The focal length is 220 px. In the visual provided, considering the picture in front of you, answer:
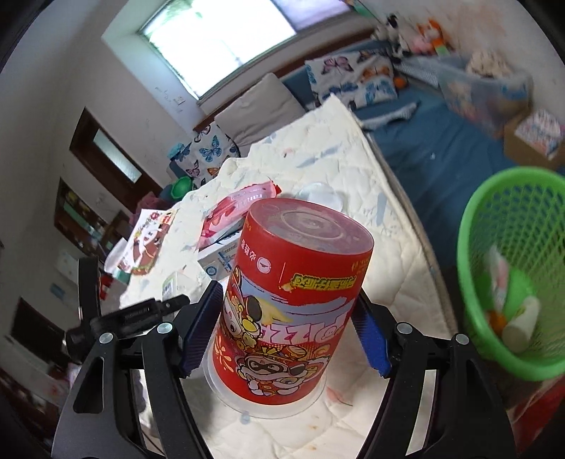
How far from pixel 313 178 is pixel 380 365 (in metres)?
0.33

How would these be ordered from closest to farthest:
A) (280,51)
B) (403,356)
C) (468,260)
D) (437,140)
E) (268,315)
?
(403,356) → (268,315) → (468,260) → (437,140) → (280,51)

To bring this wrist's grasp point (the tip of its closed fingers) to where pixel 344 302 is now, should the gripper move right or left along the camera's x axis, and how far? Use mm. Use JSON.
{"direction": "right", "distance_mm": 23}

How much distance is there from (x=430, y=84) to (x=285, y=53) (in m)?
1.53

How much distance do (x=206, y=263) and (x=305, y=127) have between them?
406 millimetres

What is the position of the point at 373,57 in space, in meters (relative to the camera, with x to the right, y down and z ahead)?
(0.584, -1.114, 1.013)

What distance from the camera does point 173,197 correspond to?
1.88 m

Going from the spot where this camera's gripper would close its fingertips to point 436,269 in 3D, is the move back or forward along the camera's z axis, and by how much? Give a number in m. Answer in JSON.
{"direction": "forward", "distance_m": 0.042}

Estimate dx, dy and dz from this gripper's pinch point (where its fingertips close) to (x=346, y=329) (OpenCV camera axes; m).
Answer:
(0.056, 0.058, 0.052)

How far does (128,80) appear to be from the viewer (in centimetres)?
130.4

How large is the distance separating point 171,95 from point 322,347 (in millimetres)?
2446

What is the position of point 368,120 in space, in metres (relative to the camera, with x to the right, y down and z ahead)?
(0.435, -0.559, 0.976)

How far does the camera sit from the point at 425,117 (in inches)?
29.18

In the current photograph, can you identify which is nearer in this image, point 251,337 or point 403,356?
point 403,356

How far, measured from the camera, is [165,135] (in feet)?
5.89

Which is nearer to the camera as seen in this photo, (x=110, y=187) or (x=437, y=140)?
(x=437, y=140)

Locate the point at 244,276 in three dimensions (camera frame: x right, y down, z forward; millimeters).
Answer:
(-16, 19, 84)

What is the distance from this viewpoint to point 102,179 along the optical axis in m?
2.08

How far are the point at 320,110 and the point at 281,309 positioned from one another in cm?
55.6

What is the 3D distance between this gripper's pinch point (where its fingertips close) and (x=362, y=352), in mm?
103

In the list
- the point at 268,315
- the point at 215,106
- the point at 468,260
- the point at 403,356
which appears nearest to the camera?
the point at 403,356

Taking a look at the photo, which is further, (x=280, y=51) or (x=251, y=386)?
(x=280, y=51)

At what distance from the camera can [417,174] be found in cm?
61.3

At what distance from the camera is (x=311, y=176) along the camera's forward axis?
1.218ft

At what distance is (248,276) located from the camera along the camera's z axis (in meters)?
0.08

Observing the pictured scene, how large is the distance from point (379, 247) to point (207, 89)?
2.64 m

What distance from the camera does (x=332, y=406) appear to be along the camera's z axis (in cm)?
13.8
